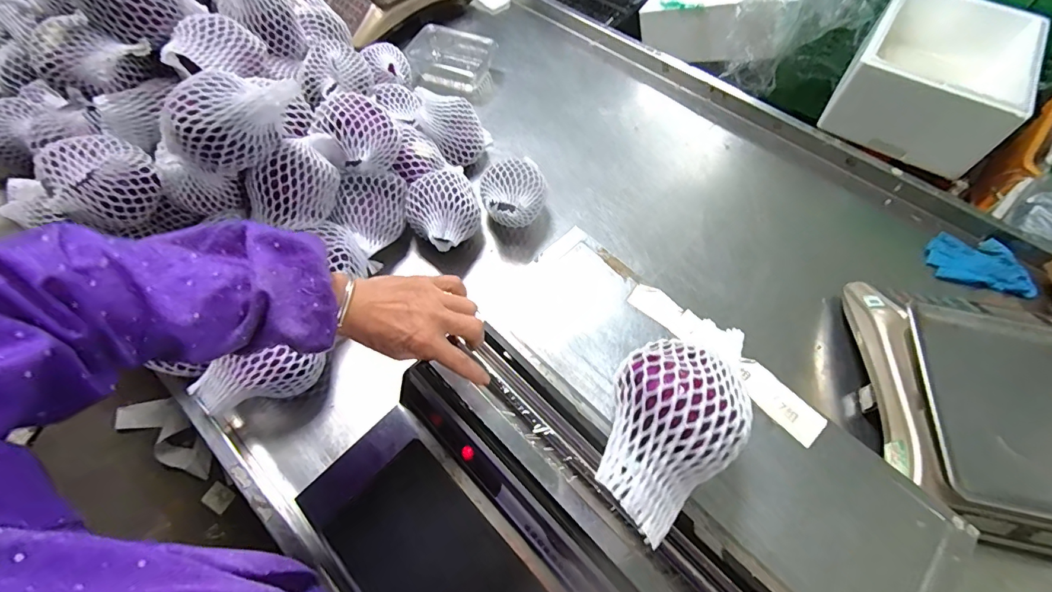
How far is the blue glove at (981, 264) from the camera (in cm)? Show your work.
Opposite edges: (924, 260), (1037, 285)
Real size ≈ 19.7 cm
Size in pixels = √((1037 − 924)² + (285 − 260)²) = 116 px
Focal length ≈ 440 px
Distance = focal length × real size / size in pixels = 440 × 19.7 / 116 = 74.7 cm
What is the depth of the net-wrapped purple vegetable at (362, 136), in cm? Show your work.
Opposite edges: (331, 93), (388, 167)
Real size ≈ 14.2 cm
Size in pixels = √((388 − 331)² + (167 − 93)²) = 93 px
Distance = focal length × real size / size in pixels = 440 × 14.2 / 93 = 67.2 cm
